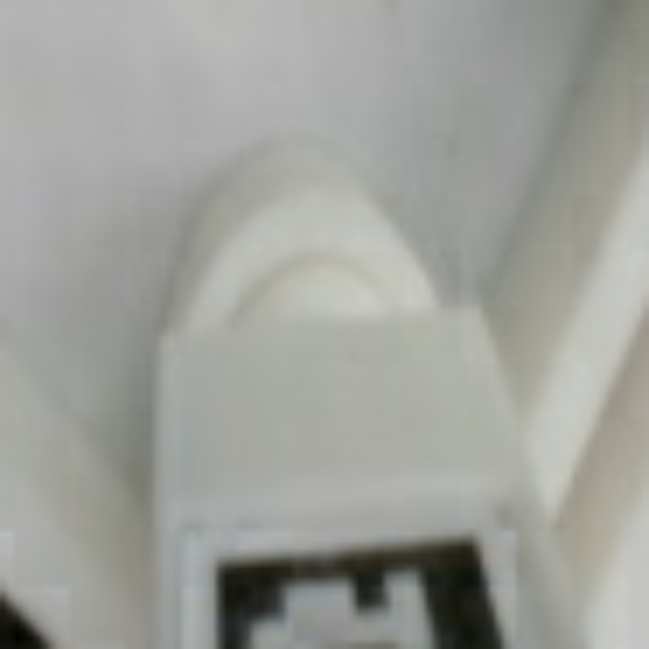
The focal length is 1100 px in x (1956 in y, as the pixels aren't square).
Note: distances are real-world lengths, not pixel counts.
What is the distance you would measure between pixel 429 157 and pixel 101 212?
0.043 m

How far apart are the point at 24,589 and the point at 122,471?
0.080 feet

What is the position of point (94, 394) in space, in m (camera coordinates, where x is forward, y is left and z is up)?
(0.143, 0.030, -0.005)

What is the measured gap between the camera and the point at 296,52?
14.2 cm

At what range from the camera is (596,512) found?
0.128 metres

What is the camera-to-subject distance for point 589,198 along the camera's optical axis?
13.3cm

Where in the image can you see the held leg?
(366,575)

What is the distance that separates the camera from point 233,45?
0.141 metres

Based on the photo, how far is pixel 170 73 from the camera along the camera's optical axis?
0.140 metres

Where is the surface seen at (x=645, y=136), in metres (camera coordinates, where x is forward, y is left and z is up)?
(0.125, -0.036, 0.012)

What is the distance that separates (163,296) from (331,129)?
0.99 inches

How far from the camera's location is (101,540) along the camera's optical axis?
0.419ft

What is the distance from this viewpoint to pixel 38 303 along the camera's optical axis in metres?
0.141

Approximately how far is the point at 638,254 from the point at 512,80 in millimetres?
27

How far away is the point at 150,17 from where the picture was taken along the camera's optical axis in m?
0.139
